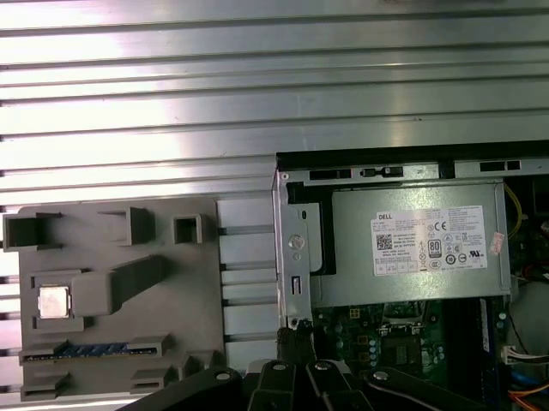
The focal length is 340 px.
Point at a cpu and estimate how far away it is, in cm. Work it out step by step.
Position in the image: (54, 302)
Edge pixels: (54, 286), (54, 318)
Apparent size = 318 - 286 = 32 px
Actual size ~ 3.4 cm
Distance from the camera = focal length * actual size / apparent size = 340 * 3.4 / 32 = 36.1 cm
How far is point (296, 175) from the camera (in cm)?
21.7
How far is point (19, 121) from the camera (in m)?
0.38
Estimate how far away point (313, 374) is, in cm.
10.6
